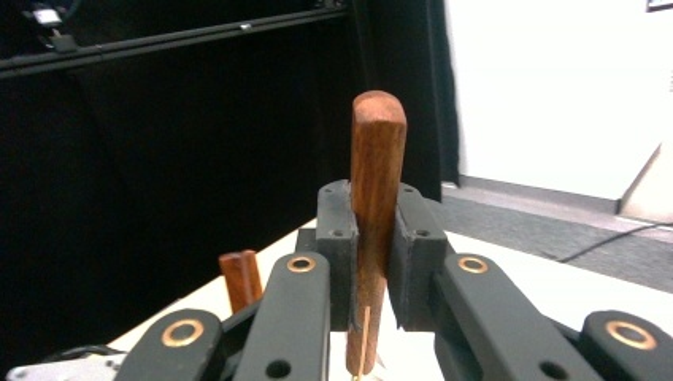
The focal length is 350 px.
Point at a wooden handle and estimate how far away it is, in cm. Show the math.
Position in the image: (237, 262)
Edges: (226, 283), (259, 277)
Size in the image = √((259 - 226)² + (283 - 277)²) = 34 px
Physical size ≈ 2.3 cm
Depth = focal length × physical size / size in the image = 350 × 2.3 / 34 = 23.7 cm
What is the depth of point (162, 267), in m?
1.11
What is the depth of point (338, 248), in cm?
7.9
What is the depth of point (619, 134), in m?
1.42
